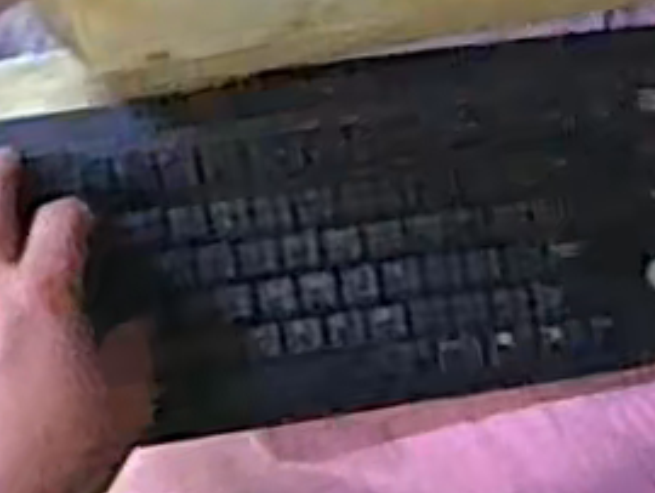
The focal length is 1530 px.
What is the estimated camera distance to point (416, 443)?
69.4 cm

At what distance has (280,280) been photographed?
687 mm

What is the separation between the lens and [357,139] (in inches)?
27.17

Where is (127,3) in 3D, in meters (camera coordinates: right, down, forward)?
(-0.080, -0.097, 0.633)

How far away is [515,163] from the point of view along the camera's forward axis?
694 mm

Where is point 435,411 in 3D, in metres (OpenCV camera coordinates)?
(0.049, 0.075, 0.693)

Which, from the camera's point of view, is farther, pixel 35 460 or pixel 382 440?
pixel 382 440

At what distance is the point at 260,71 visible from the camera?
2.225ft

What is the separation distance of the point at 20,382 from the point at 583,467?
0.258m

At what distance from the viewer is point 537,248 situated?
694mm

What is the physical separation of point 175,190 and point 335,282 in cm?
8.1

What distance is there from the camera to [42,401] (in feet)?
1.891

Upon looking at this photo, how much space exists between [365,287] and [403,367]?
4.0 cm

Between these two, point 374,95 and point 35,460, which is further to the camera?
point 374,95

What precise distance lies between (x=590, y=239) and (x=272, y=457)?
0.178 meters

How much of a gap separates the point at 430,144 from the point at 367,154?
2.9 centimetres

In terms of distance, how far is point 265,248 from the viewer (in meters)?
0.687

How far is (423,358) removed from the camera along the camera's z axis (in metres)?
0.691

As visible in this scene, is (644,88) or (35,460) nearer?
(35,460)

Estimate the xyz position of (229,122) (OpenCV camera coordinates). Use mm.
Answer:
(-43, -54, 688)

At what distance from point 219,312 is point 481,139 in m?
0.141
